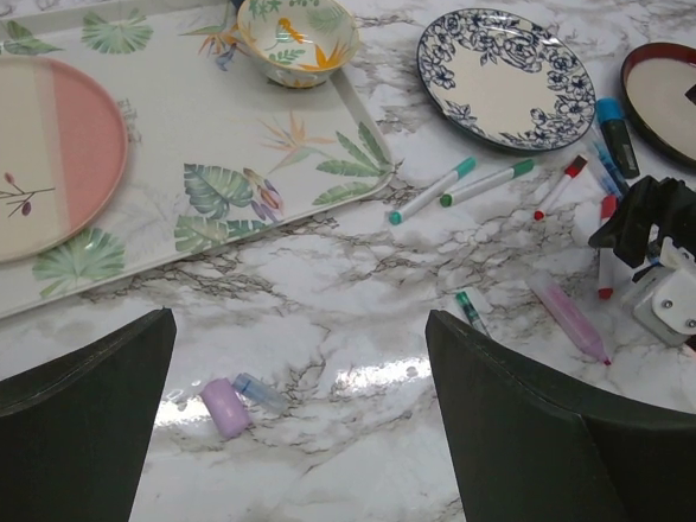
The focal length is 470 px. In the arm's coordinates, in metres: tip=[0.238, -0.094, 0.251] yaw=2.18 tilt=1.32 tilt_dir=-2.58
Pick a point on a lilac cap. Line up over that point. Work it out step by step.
Lilac cap: pixel (228, 412)
Going straight down, the gripper lands at: (265, 417)
Error right in the image ≈ -0.029 m
Error up in the image ≈ 0.002 m
Image right, in the arm's axes = (cos(yaw), sin(yaw)) = (cos(2.18), sin(2.18)) = (-0.572, 0.820)
Image up, in the arm's axes = (-sin(yaw), cos(yaw)) = (-0.820, -0.572)
Move = error right × image right + error up × image up = -0.029 × (-0.572, 0.820) + 0.002 × (-0.820, -0.572) = (0.015, -0.025) m
Goal = tip + move = (0.238, -0.094) + (0.015, -0.025) = (0.253, -0.119) m
Length of the move = √(0.015² + (-0.025)²) = 0.029 m
Lined up before the move (within 0.02 m)? 0.029 ≥ 0.02, so no
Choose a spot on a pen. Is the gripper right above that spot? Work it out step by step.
Pen: pixel (463, 169)
Going straight down, the gripper lands at: (265, 417)
Error right in the image ≈ 0.191 m
Error up in the image ≈ 0.246 m
Image right, in the arm's axes = (cos(yaw), sin(yaw)) = (cos(2.18), sin(2.18)) = (-0.572, 0.820)
Image up, in the arm's axes = (-sin(yaw), cos(yaw)) = (-0.820, -0.572)
Move = error right × image right + error up × image up = 0.191 × (-0.572, 0.820) + 0.246 × (-0.820, -0.572) = (-0.311, 0.016) m
Goal = tip + move = (0.238, -0.094) + (-0.311, 0.016) = (-0.073, -0.078) m
Length of the move = √((-0.311)² + 0.016²) = 0.311 m
Lined up (within 0.02 m)? 0.311 ≥ 0.02, so no
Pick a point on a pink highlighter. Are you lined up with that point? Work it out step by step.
Pink highlighter: pixel (560, 305)
Going straight down, the gripper lands at: (265, 417)
Error right in the image ≈ 0.265 m
Error up in the image ≈ 0.099 m
Image right, in the arm's axes = (cos(yaw), sin(yaw)) = (cos(2.18), sin(2.18)) = (-0.572, 0.820)
Image up, in the arm's axes = (-sin(yaw), cos(yaw)) = (-0.820, -0.572)
Move = error right × image right + error up × image up = 0.265 × (-0.572, 0.820) + 0.099 × (-0.820, -0.572) = (-0.233, 0.161) m
Goal = tip + move = (0.238, -0.094) + (-0.233, 0.161) = (0.005, 0.067) m
Length of the move = √((-0.233)² + 0.161²) = 0.283 m
Lined up (within 0.02 m)? 0.283 ≥ 0.02, so no
